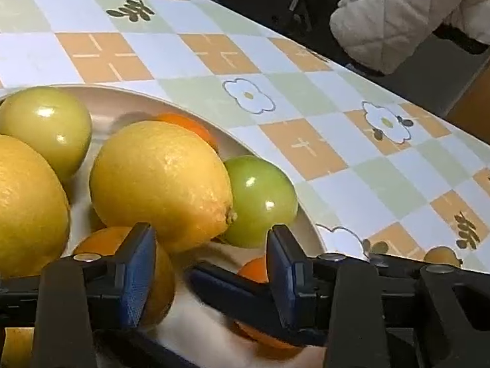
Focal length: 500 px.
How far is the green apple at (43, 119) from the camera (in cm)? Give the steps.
Real size: about 4.3 cm
Opposite edges: (12, 94), (86, 153)
Size in pixels = sqrt((86 - 12)^2 + (153 - 94)^2) = 95 px
Depth = focal length * real size / size in pixels = 500 * 4.3 / 95 = 22.6 cm
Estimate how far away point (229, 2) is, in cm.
124.7
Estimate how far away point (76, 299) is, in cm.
8.6
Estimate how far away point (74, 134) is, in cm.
21.5
